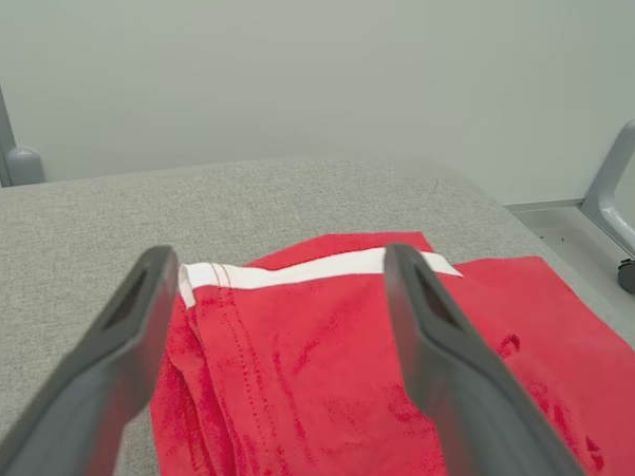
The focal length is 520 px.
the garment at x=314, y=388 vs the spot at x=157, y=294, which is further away The garment at x=314, y=388
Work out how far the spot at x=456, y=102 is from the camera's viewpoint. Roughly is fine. Roughly 81 centimetres
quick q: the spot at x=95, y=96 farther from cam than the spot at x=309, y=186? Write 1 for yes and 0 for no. 1
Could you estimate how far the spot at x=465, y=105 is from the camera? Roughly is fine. Roughly 82 centimetres
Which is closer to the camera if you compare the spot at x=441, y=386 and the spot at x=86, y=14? The spot at x=441, y=386
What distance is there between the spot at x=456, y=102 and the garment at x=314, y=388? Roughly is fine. Roughly 71 centimetres
